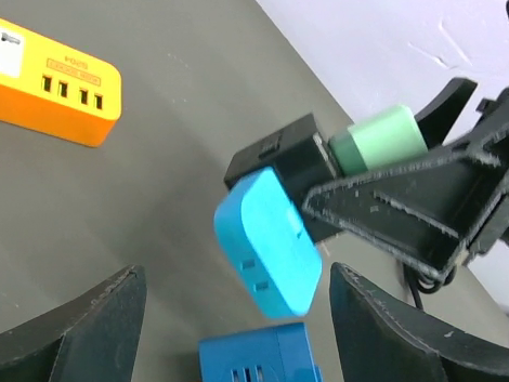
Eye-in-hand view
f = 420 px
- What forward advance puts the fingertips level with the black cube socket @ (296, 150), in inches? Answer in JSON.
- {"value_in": 4}
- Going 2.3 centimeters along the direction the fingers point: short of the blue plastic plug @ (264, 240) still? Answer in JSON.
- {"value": true}
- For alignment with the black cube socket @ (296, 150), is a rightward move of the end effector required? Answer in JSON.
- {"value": true}
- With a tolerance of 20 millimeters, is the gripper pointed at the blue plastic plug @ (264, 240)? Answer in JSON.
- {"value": false}
